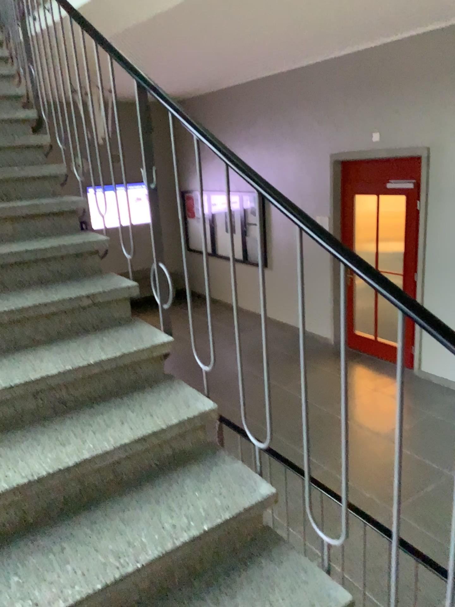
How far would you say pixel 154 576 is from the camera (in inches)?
51.3

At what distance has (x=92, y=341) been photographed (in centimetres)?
192

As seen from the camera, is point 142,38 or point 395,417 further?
point 142,38

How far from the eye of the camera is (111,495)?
1.52 metres

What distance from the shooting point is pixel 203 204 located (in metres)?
1.55

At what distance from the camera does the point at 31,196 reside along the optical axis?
254 cm

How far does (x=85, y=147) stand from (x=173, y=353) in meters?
1.09

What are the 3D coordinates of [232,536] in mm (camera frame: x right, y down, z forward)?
(17, 693, 1459)

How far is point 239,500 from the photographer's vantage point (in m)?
1.48

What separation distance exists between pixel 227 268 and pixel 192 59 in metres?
3.94

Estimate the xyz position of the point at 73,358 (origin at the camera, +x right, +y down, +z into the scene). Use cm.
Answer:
(-54, 21, 176)

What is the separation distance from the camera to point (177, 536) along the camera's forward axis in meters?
1.35

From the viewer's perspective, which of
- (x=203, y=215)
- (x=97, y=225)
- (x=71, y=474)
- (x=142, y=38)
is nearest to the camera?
(x=71, y=474)

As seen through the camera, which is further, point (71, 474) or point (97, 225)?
point (97, 225)

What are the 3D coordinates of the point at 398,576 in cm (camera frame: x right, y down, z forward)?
(95, 155, 279)

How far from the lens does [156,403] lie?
175 cm

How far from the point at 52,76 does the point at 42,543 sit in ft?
7.74

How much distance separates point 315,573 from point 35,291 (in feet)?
4.79

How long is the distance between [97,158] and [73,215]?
315 mm

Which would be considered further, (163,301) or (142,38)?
(142,38)

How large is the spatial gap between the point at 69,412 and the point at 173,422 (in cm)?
38

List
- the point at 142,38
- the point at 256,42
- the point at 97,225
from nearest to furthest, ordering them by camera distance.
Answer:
the point at 97,225
the point at 142,38
the point at 256,42

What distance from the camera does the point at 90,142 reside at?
233 centimetres
